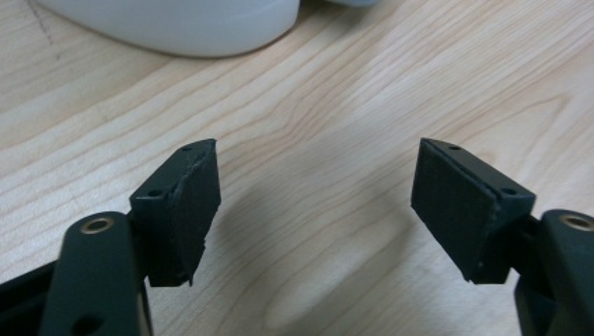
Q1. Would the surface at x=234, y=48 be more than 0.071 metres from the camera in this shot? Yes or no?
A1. Yes.

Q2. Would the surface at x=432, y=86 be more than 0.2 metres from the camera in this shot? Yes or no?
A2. No.

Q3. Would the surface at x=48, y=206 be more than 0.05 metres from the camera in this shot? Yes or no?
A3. Yes.

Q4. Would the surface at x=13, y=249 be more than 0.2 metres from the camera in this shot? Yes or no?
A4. No.

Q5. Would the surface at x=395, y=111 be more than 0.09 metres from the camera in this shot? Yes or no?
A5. Yes.

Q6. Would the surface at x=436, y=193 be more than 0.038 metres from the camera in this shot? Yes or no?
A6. Yes.

